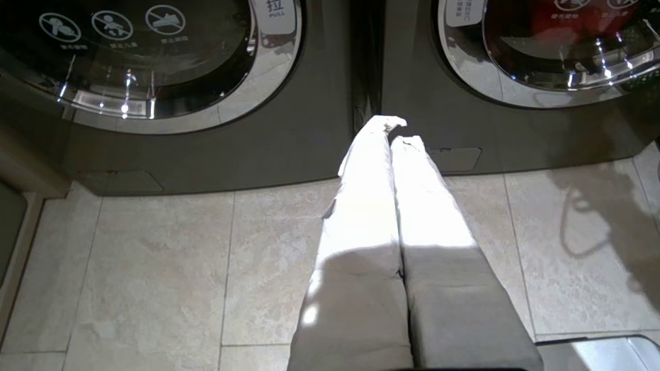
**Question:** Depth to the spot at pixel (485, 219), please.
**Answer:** 1.11 m

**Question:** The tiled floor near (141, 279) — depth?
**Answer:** 1.11 m

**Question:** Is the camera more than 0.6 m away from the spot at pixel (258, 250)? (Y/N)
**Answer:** Y

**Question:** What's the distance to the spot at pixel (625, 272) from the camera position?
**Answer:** 1.03 m

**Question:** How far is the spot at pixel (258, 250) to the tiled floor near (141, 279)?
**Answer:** 0.28 m

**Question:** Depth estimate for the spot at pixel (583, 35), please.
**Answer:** 0.73 m

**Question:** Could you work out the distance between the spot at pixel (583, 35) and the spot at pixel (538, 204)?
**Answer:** 0.50 m

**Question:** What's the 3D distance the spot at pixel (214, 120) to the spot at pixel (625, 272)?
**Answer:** 0.95 m

